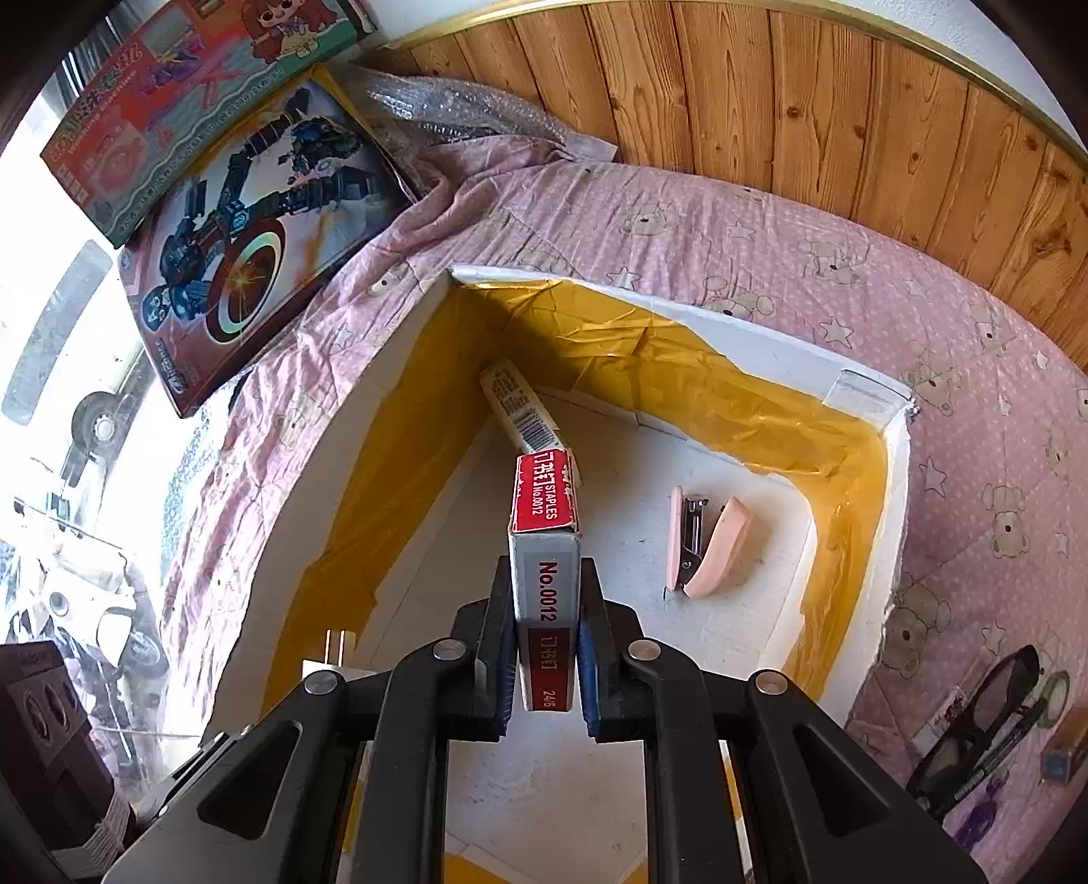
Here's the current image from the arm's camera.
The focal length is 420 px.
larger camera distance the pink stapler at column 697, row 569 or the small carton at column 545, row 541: pink stapler
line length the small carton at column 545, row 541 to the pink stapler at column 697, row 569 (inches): 6
